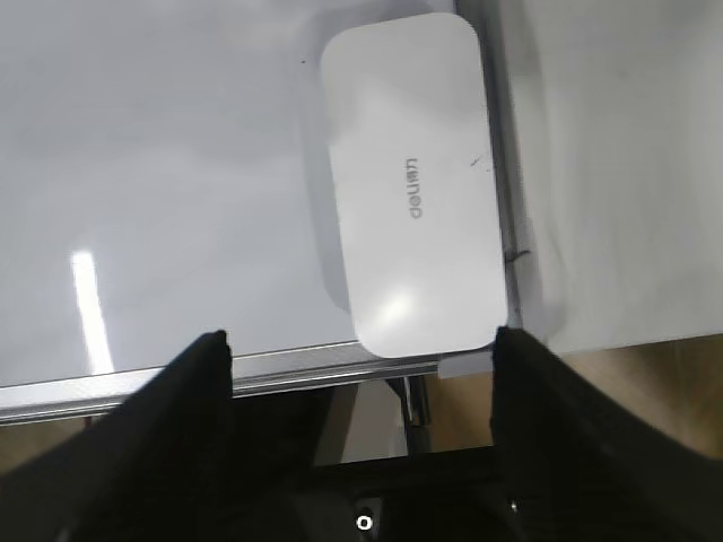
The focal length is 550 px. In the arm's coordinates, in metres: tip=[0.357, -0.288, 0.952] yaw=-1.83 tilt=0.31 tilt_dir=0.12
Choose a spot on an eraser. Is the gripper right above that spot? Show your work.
Eraser: pixel (412, 203)
Spot straight below the gripper: (382, 282)
Offset right in the image ≈ 0.012 m
Offset up in the image ≈ 0.030 m
Image right, in the arm's axes = (cos(yaw), sin(yaw)) = (cos(-1.83), sin(-1.83)) = (-0.256, -0.967)
Image up, in the arm's axes = (-sin(yaw), cos(yaw)) = (0.967, -0.256)
Move = offset right · image right + offset up · image up = 0.012 · (-0.256, -0.967) + 0.030 · (0.967, -0.256) = (0.026, -0.019) m
Goal = tip + move = (0.357, -0.288) + (0.026, -0.019) = (0.383, -0.307) m
Length of the move = √(0.026² + (-0.019)²) = 0.032 m
Lined up (within 0.02 m)? 0.032 ≥ 0.02, so no
